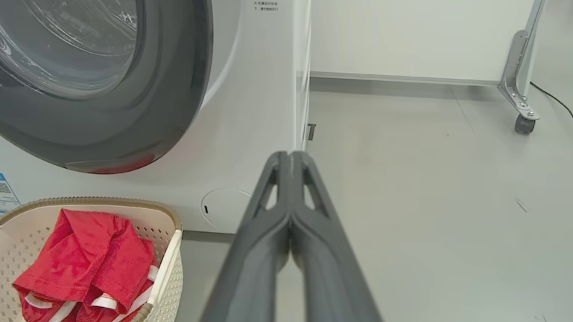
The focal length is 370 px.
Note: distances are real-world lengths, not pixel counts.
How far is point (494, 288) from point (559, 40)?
1361 mm

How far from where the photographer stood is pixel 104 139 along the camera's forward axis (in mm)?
427

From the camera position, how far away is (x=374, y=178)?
0.77 m

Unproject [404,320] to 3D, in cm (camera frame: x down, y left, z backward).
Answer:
(21.9, -16.3, -52.7)

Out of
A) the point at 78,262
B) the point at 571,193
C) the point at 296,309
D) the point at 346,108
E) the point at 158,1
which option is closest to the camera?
the point at 158,1

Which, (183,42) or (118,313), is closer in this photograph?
(183,42)

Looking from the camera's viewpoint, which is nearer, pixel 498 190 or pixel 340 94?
pixel 498 190

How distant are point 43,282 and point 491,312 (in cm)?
58.6

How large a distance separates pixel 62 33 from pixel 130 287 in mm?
344

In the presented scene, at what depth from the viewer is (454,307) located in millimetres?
542

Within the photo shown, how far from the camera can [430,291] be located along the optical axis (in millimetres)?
563

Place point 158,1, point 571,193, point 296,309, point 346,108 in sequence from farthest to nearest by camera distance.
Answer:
point 346,108 > point 571,193 > point 296,309 > point 158,1

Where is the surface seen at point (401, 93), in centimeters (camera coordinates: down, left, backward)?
(-20.0, -33.7, -107.1)

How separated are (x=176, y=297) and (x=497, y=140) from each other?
0.79 meters

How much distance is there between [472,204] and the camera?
71.0 centimetres

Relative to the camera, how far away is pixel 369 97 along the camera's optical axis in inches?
41.24

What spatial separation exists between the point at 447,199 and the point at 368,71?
0.45 m

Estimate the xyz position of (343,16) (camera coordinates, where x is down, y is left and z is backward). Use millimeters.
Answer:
(-376, -150, -925)

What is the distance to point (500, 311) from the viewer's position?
1.767ft

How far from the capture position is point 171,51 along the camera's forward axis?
32.6cm

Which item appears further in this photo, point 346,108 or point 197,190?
point 346,108

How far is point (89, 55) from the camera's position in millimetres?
472

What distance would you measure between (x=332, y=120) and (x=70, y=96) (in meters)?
0.64
